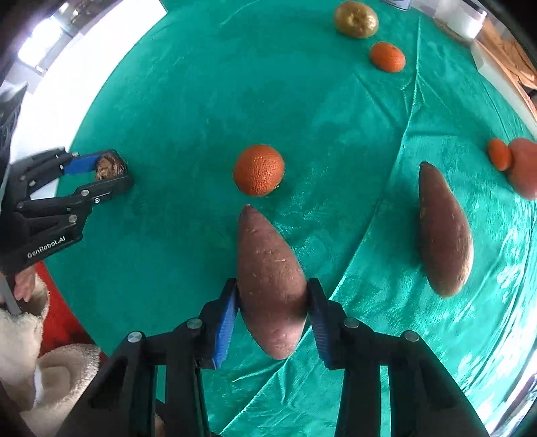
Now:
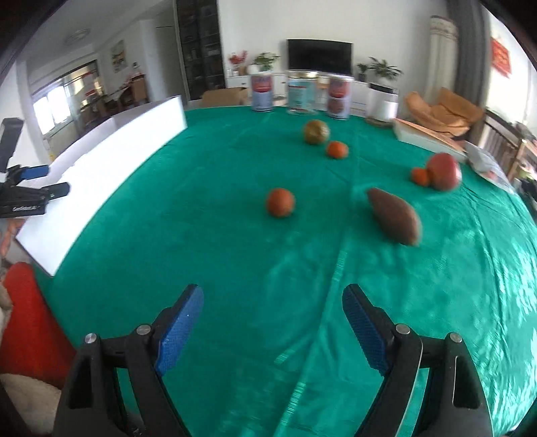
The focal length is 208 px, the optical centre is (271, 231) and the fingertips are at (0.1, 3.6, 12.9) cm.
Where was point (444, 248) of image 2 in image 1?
[478, 290]
